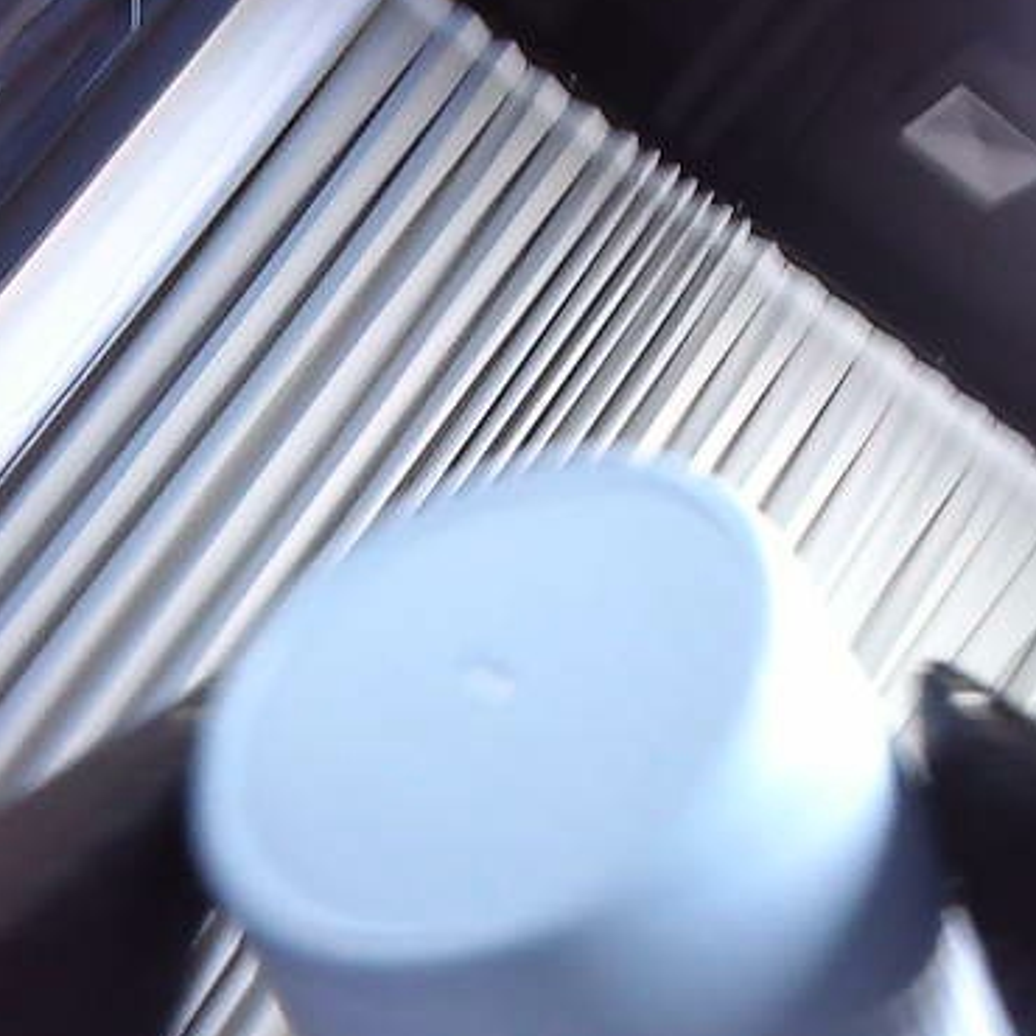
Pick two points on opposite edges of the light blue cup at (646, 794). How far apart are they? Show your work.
Real size ≈ 5.4 cm
Edges: (278, 991), (861, 681)
Size in the image = √((861 − 278)² + (991 − 681)²) = 660 px
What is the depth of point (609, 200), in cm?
292.5
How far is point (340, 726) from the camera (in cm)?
10.6
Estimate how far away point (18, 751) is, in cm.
262.3
